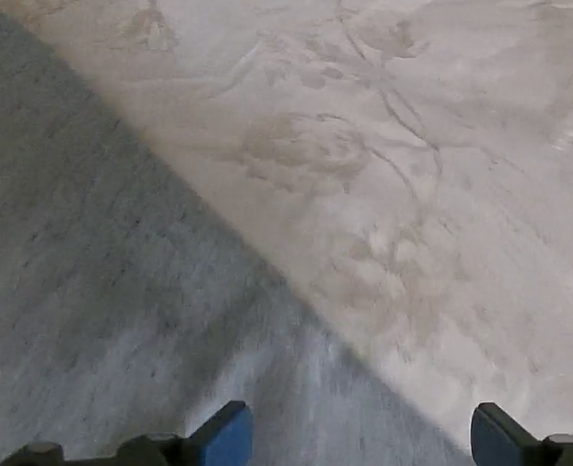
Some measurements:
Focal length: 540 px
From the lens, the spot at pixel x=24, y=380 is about 188 mm away.
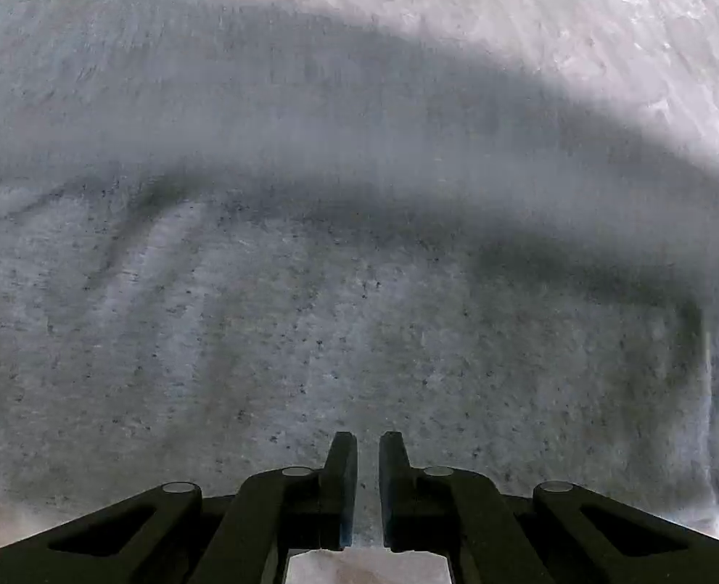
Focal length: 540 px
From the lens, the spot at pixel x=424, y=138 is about 254 mm away.
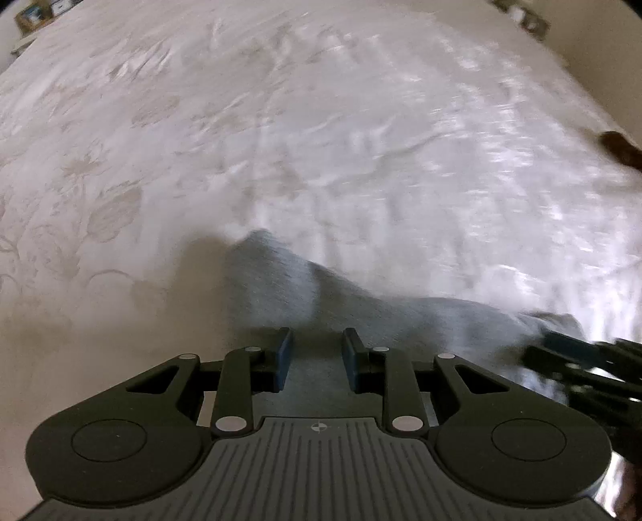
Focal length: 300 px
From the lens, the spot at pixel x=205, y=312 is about 154 mm away.
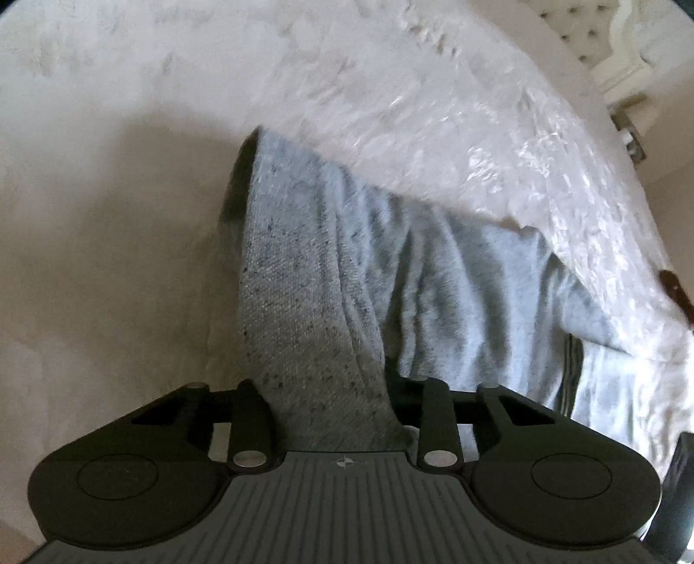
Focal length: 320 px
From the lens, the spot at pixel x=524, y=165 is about 317 mm away.
